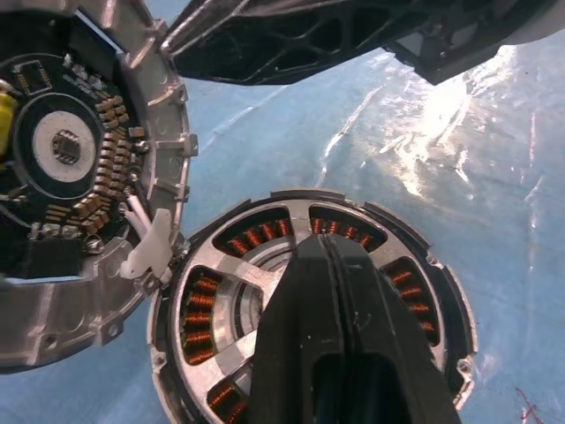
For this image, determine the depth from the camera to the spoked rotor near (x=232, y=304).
about 11.1 cm

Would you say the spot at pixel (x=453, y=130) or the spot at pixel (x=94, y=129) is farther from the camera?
the spot at pixel (x=453, y=130)

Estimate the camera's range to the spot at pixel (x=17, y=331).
about 7.0 cm

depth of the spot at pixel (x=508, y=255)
about 16.7 cm

